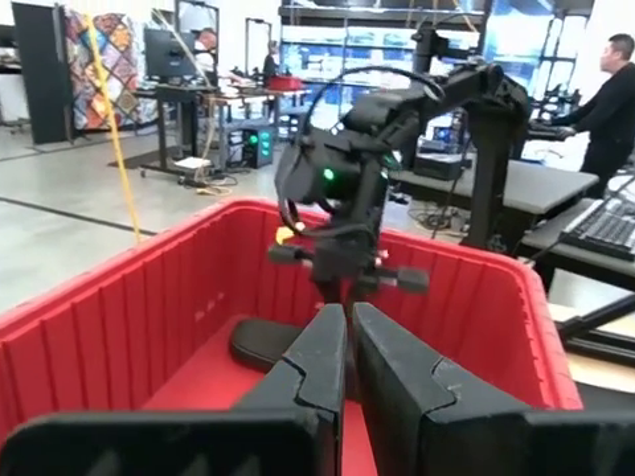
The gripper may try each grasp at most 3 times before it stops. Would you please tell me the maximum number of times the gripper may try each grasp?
The gripper may try each grasp at most 3 times.
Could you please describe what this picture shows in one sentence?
A gripper reaches into a red plastic bin holding a dark object, with a black robot arm opposite and a workshop with desks and people behind.
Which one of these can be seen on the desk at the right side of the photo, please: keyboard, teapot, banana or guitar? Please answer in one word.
Keyboard
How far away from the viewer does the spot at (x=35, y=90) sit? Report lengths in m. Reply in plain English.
Somewhere near 4.61 metres.
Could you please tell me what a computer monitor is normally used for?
It is normally used to display text, pictures and video from a computer.
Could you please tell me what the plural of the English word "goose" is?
The plural of "goose" is "geese".
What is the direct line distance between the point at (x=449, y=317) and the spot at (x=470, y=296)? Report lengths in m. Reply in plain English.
I get 0.04 metres.
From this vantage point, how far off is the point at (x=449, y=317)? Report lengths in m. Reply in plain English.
It's 0.60 metres away.
